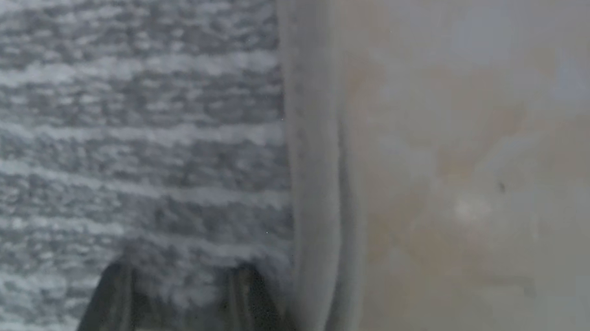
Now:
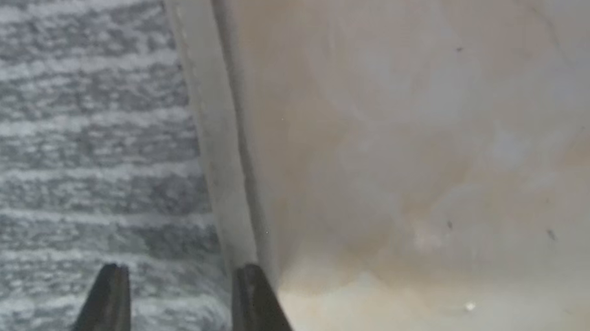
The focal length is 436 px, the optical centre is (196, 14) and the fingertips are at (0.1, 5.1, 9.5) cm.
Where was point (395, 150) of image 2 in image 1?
[427, 98]
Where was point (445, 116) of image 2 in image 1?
[494, 50]
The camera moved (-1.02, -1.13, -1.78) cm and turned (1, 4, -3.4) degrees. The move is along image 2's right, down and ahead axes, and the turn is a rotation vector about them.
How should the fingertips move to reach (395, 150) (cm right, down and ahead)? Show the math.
In image 1: (427, 98)
Lens distortion: small, but non-square pixels can throw off triangulation
Estimated depth ≈ 10.3 cm
Right of the camera ≈ 4.7 cm
Down from the camera ≈ 3.0 cm
From the fingertips = (right, down, depth) - fingertips = (4.7, 3.0, 10.3) - (0.1, 5.1, 9.5) = (4.6, -2.1, 0.8) cm
If I closed now, would that point be between the fingertips? no
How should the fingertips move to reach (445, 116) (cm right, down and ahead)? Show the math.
In image 1: (494, 50)
Lens distortion: small, but non-square pixels can throw off triangulation
Estimated depth ≈ 10.0 cm
Right of the camera = (x - centre x) * depth / focal length = (445 - 196) * 10.0 / 436 = 5.7 cm
Down from the camera = (y - centre y) * depth / focal length = (116 - 14) * 10.0 / 436 = 2.3 cm
From the fingertips = (right, down, depth) - fingertips = (5.7, 2.3, 10.0) - (0.1, 5.1, 9.5) = (5.6, -2.8, 0.5) cm
If I closed now, would that point be between the fingertips? no
